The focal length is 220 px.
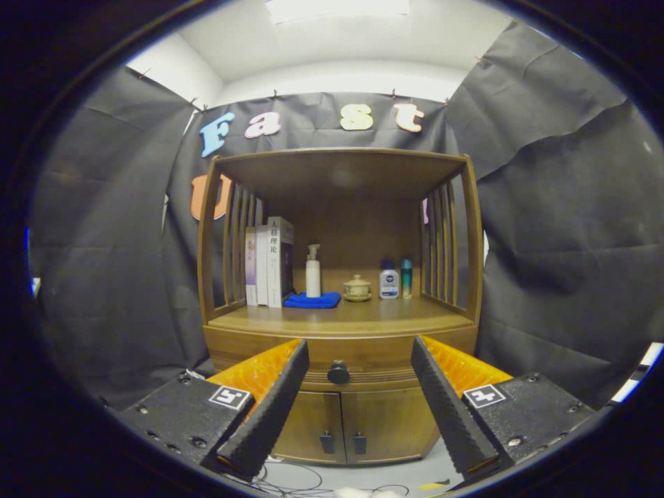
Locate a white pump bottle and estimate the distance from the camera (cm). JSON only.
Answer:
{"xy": [312, 273], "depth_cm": 67.3}

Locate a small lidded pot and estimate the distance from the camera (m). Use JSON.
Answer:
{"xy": [357, 288], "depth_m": 0.635}

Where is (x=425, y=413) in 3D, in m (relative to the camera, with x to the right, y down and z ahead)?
(0.182, 0.408, 0.310)

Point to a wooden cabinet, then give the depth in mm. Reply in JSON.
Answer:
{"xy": [342, 325], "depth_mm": 418}

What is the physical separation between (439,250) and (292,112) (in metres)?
1.32

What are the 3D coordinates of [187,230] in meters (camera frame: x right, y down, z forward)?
(-0.808, -0.118, 1.031)

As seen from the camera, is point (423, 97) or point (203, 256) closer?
point (203, 256)

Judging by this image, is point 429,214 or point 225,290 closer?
point 225,290

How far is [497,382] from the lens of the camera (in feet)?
0.20

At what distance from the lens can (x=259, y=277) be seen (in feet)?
1.87

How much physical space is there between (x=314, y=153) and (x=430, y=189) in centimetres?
36.5

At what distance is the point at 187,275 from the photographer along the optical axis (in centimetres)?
103.2

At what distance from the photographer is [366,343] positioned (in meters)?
0.35

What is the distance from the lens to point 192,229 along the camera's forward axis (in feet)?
3.41

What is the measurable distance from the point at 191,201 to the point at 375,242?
104.7cm

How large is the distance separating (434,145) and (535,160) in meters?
0.72

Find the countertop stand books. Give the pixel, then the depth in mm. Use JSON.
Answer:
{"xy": [269, 263], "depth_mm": 570}

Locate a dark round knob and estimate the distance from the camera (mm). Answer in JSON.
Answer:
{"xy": [338, 373], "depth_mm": 304}

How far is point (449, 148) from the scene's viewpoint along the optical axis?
109.2 centimetres

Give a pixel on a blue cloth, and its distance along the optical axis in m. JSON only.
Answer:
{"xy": [319, 302], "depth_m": 0.568}

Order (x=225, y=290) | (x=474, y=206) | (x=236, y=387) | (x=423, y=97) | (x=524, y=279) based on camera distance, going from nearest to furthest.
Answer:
(x=236, y=387) < (x=474, y=206) < (x=225, y=290) < (x=524, y=279) < (x=423, y=97)

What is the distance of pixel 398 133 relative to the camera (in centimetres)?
113.2

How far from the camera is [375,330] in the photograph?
0.38 meters
